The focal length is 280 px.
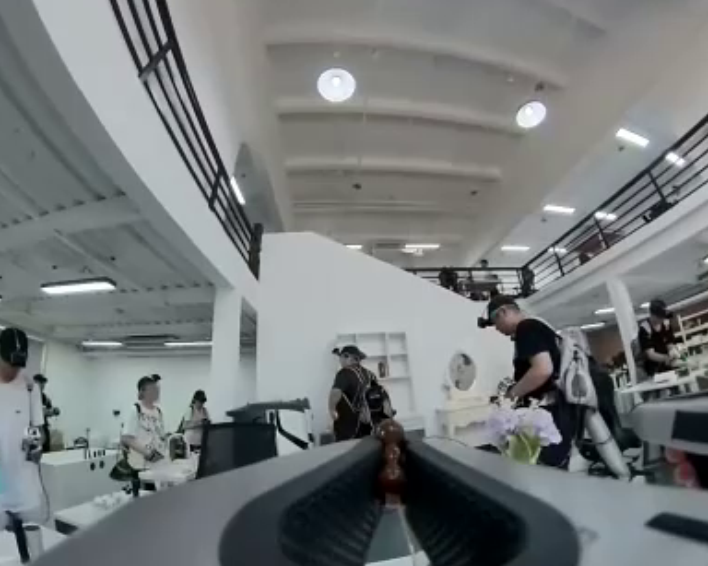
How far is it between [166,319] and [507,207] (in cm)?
870.3

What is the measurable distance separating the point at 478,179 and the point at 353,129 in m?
3.723

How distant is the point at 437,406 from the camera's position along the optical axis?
3.671 metres

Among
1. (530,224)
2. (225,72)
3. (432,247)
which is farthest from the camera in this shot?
(432,247)

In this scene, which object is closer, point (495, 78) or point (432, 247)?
point (495, 78)

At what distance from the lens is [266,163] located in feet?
16.514

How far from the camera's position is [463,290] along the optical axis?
651.6 centimetres

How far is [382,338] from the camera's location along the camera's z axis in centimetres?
399.0

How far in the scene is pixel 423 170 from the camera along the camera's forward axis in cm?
669.0

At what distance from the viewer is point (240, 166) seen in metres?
6.026

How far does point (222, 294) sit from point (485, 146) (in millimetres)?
6709

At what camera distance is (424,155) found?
653.9cm

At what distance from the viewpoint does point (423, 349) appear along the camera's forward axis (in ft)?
13.057

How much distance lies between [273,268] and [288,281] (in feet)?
1.126

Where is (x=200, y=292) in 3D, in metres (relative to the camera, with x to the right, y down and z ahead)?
(-2.177, 0.110, 3.763)

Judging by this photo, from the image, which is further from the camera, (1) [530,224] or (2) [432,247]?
(2) [432,247]

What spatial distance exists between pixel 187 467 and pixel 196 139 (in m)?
3.197

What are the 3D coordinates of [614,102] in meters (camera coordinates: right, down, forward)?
(4.745, -3.567, 3.428)

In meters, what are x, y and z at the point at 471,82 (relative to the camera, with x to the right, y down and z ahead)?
(2.237, -4.131, 4.699)

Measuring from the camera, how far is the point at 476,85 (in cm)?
477.2

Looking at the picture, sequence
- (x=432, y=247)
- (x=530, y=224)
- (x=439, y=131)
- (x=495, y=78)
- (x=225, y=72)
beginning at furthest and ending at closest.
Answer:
1. (x=432, y=247)
2. (x=530, y=224)
3. (x=439, y=131)
4. (x=495, y=78)
5. (x=225, y=72)

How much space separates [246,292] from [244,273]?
259 millimetres

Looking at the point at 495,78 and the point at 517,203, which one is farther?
the point at 517,203
